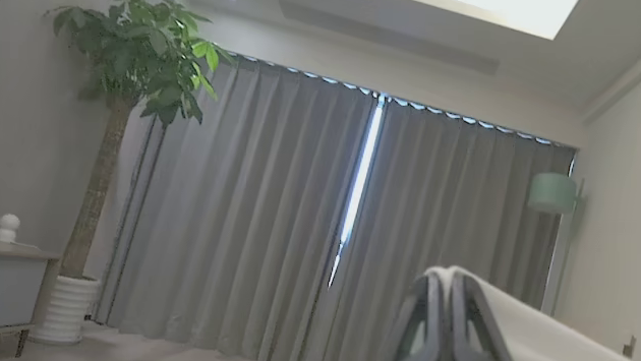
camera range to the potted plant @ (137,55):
2.94m
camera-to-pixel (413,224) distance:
3.47m
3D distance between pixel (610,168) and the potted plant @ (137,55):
2.67m
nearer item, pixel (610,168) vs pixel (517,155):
pixel (610,168)
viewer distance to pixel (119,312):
3.60m
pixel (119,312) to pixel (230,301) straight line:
0.72m
